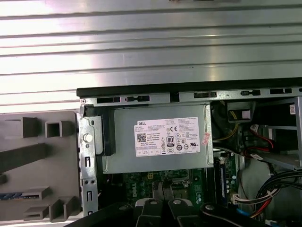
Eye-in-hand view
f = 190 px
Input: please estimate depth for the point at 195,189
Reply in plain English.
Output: It's about 362mm away.
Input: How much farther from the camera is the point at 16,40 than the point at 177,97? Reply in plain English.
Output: Roughly 166mm farther from the camera.
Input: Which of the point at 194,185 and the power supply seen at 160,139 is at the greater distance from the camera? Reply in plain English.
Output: The point at 194,185, I'd say.
